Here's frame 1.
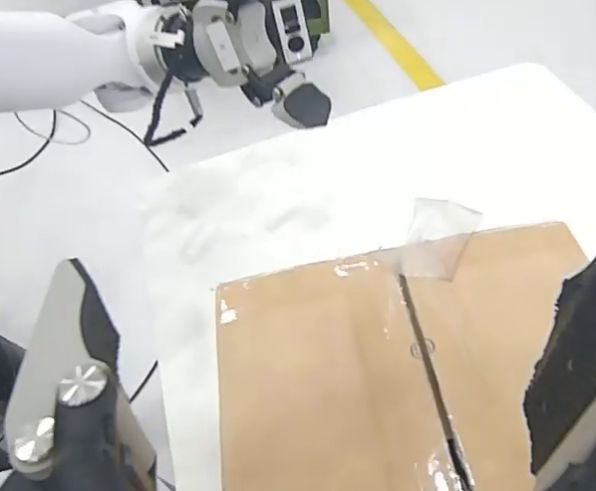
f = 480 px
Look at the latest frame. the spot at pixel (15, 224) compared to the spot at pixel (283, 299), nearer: the spot at pixel (283, 299)
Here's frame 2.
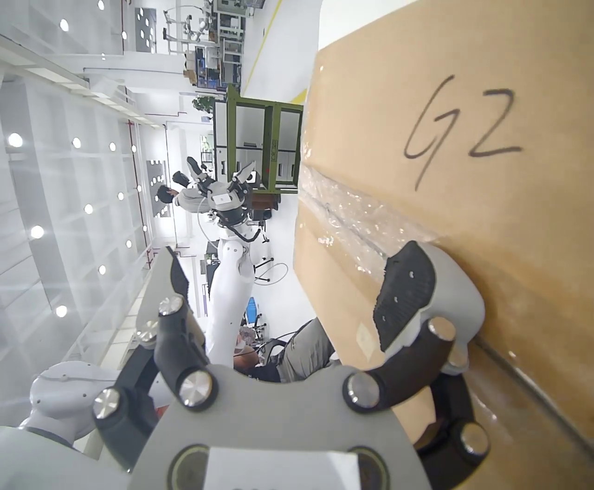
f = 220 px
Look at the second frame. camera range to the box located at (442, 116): 3.2 inches
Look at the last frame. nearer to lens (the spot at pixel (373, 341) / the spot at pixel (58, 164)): the spot at pixel (373, 341)
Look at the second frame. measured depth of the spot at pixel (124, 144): 229.5 inches
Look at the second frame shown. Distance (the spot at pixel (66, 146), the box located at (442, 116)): 248.1 inches
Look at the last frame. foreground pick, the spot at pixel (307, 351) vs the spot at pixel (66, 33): the spot at pixel (307, 351)
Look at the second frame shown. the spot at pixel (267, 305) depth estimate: 151.8 inches
